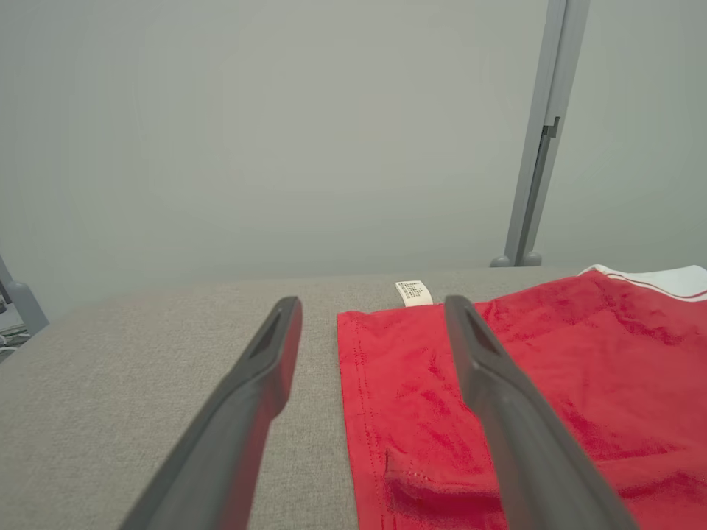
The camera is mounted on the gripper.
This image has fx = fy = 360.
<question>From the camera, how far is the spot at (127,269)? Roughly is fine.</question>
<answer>27 inches</answer>
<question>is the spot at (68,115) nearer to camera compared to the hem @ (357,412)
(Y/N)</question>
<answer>N</answer>
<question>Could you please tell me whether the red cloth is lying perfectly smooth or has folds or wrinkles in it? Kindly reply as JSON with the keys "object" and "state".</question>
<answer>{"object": "red cloth", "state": "has folds and wrinkles"}</answer>
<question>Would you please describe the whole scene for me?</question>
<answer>A red cloth with a small white tag and some white trim at its far right lies between and to the right of two grey gripper fingers. It rests on a grey, textured surface. Behind it are pale grey panels with a metal post between them.</answer>
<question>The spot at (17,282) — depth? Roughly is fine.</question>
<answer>28 inches</answer>
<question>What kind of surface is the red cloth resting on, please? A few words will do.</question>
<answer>A grey, textured, flat surface</answer>
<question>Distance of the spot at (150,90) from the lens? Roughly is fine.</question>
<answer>22 inches</answer>
